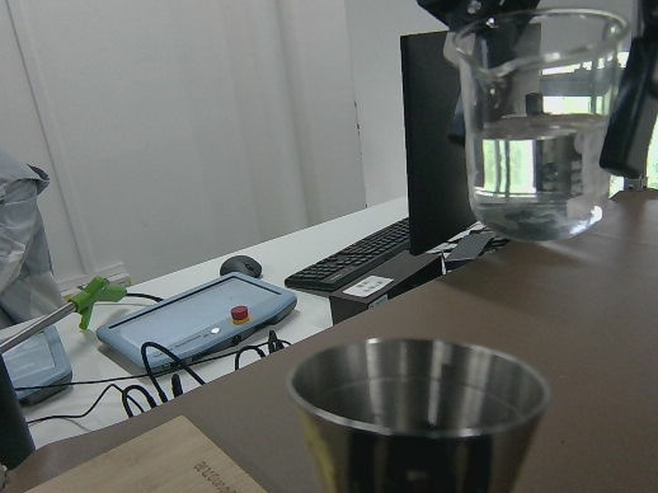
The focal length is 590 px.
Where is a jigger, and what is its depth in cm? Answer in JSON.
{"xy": [395, 409], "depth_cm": 12.6}
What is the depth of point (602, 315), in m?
0.722
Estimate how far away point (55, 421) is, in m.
0.814
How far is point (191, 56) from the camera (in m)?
2.559
